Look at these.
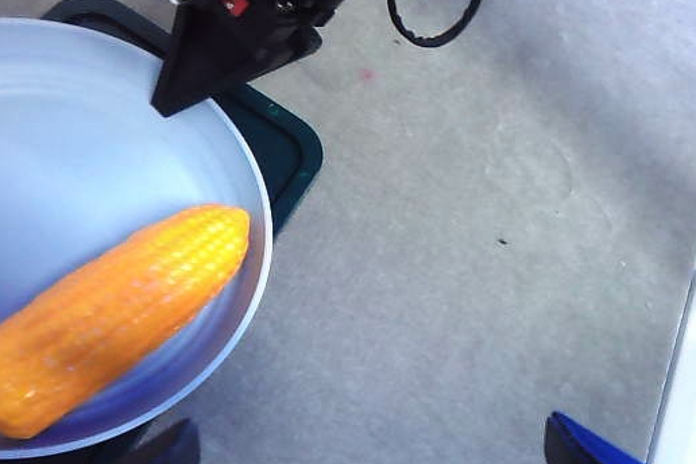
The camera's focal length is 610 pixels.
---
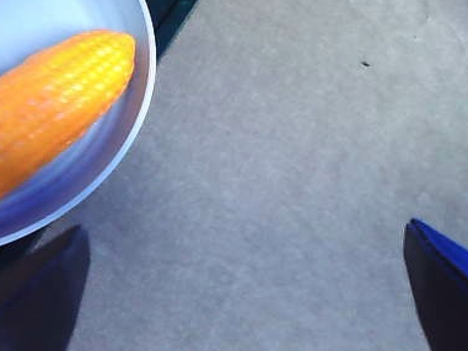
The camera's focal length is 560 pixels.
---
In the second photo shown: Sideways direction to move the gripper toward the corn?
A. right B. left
B

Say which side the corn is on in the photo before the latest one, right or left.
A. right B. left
B

